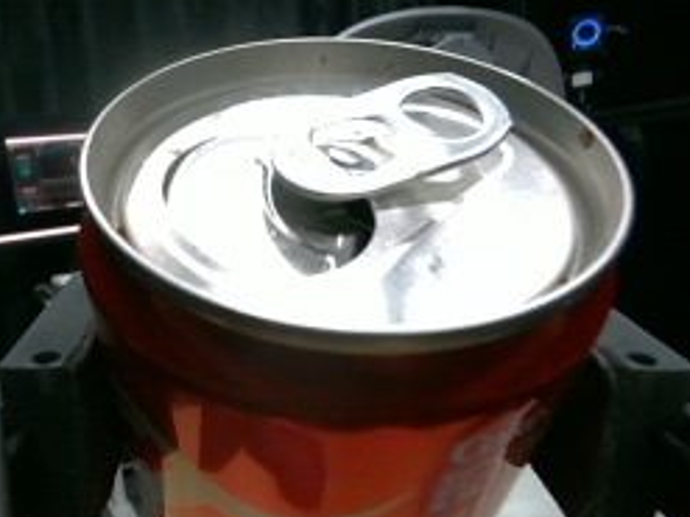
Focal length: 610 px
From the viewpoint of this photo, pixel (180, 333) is 6.1 cm away.
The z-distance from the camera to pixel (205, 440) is 6.5 cm.
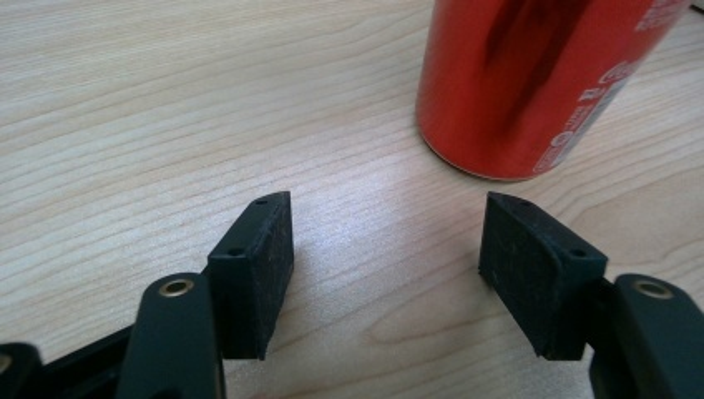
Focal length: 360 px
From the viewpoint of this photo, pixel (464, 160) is 16.2 cm away.
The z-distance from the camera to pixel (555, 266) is 7.2 cm.
